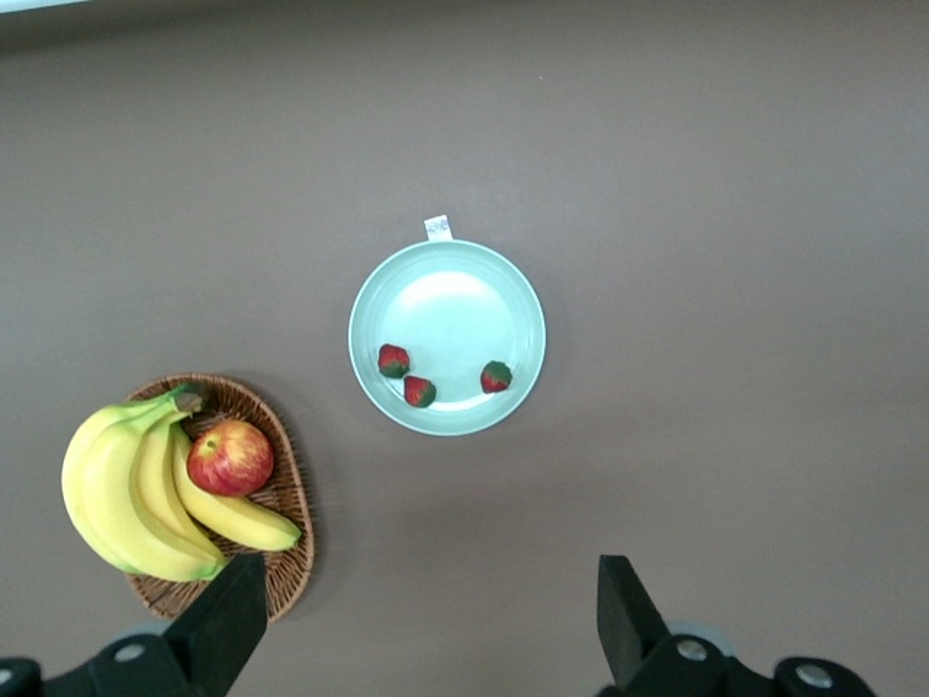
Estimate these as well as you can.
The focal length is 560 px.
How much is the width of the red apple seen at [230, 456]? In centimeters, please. Looks like 7.6 cm.
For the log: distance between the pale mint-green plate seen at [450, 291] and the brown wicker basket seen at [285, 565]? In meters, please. Just about 0.336 m.
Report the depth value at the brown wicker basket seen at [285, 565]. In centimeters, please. It's about 59.0 cm away.
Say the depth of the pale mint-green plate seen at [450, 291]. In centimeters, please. Approximately 57.8 cm.
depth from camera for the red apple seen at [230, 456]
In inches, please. Roughly 20.7 in.
